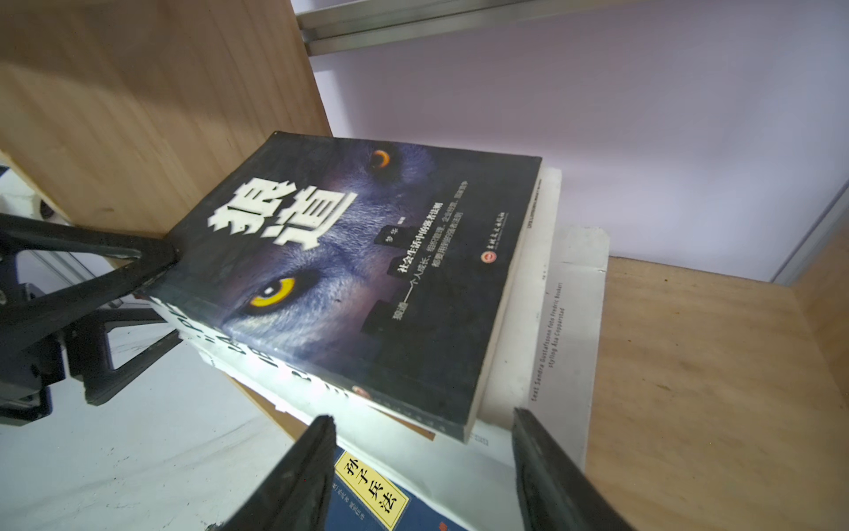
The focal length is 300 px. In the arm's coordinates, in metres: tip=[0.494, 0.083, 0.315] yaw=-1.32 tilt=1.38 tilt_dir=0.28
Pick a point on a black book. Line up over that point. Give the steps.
Black book: pixel (349, 249)
Where the gripper would land: (434, 484)
Gap right in the picture ≈ -0.031 m
Gap up in the picture ≈ 0.075 m
Picture right, in the arm's axes = (cos(yaw), sin(yaw)) = (cos(-1.32), sin(-1.32)) = (0.248, -0.969)
Picture up, in the arm's axes = (-sin(yaw), cos(yaw)) = (0.969, 0.248)
Move = gap right · picture right + gap up · picture up = -0.031 · (0.248, -0.969) + 0.075 · (0.969, 0.248) = (0.065, 0.049) m
Goal = tip + move = (0.494, 0.083) + (0.065, 0.049) = (0.559, 0.132) m
Distance to move = √(0.065² + 0.049²) = 0.081 m
Already lined up (within 0.02 m)? 0.081 ≥ 0.02, so no
